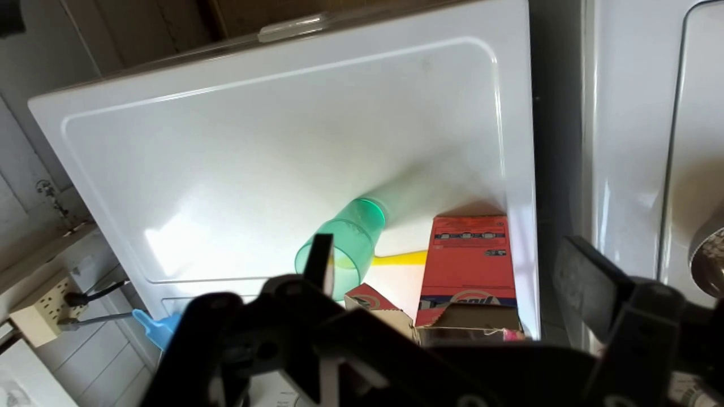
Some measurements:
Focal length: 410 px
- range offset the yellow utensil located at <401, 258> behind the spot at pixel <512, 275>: 177 millimeters
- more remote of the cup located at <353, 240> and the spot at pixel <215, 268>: the spot at pixel <215, 268>
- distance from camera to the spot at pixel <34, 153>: 820 millimeters
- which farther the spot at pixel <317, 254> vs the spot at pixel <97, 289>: the spot at pixel <97, 289>
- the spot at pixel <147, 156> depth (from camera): 643 millimeters
